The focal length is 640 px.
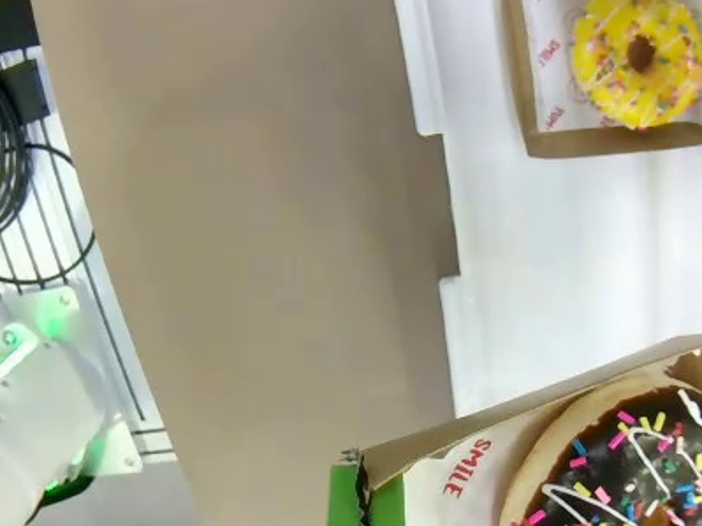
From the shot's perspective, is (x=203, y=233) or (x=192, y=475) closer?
(x=203, y=233)

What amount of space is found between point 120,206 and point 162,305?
82mm

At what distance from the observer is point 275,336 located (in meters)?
0.476

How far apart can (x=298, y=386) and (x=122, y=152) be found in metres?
0.222

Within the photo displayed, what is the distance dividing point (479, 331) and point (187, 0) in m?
0.308

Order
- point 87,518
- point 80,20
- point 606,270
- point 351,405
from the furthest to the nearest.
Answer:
point 87,518 → point 351,405 → point 606,270 → point 80,20

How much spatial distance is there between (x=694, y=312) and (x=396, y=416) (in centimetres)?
25.3

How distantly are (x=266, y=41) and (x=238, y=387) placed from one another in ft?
0.864

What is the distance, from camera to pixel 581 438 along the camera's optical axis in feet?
0.516

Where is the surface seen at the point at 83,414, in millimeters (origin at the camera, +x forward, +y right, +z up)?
(634, -289, -159)

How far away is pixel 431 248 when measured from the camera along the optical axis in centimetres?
44.8

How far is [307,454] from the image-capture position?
1.686 ft

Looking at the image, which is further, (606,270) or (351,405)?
(351,405)

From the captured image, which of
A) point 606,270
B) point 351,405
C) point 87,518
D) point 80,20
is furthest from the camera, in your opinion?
point 87,518

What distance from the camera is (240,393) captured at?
1.622 feet

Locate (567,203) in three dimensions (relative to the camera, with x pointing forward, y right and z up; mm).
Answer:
(424, 149, 43)

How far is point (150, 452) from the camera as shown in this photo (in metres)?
0.705

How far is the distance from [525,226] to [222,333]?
23.6 centimetres

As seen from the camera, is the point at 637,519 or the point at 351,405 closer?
the point at 637,519

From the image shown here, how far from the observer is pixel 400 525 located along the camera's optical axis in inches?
4.69

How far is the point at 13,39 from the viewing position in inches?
20.52

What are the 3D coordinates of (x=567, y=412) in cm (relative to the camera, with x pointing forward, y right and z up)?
(16.3, 5.9, -4.0)

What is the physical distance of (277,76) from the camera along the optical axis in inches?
16.08
